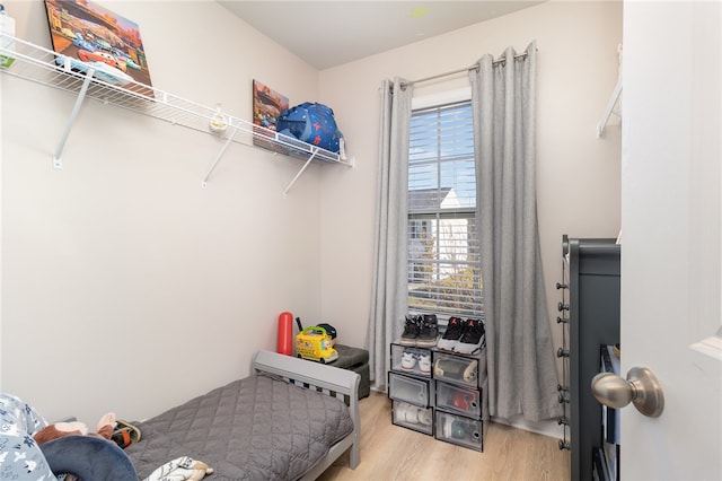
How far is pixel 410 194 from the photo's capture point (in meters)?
2.62

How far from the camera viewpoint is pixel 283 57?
2594mm

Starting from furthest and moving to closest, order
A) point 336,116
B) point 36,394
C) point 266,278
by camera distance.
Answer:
1. point 336,116
2. point 266,278
3. point 36,394

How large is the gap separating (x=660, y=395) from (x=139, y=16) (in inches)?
92.2

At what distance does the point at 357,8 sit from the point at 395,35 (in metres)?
0.41

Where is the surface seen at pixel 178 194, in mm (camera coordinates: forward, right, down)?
(1872, -1013, -254)

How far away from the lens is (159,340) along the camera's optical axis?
1.77 m

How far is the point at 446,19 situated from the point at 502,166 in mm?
1076

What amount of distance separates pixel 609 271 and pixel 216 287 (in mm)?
1959

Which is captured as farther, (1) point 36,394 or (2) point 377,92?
(2) point 377,92

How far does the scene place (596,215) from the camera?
79.0 inches

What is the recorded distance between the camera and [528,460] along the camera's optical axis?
6.25ft

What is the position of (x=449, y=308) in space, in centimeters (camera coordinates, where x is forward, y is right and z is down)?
(250, 66, 51)

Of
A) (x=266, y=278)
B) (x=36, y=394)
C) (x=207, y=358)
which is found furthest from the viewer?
(x=266, y=278)

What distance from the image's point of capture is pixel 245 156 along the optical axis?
2.25 metres

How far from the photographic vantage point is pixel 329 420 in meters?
1.69

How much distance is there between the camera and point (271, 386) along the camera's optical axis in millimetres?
1997

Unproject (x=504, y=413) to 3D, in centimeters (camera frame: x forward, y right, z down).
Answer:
(212, 91, 109)

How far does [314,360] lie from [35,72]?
6.66 feet

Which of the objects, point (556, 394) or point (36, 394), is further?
point (556, 394)

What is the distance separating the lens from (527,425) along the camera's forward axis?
2.20m

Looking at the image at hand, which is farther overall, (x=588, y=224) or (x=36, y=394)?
(x=588, y=224)

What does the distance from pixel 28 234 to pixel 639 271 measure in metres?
1.93
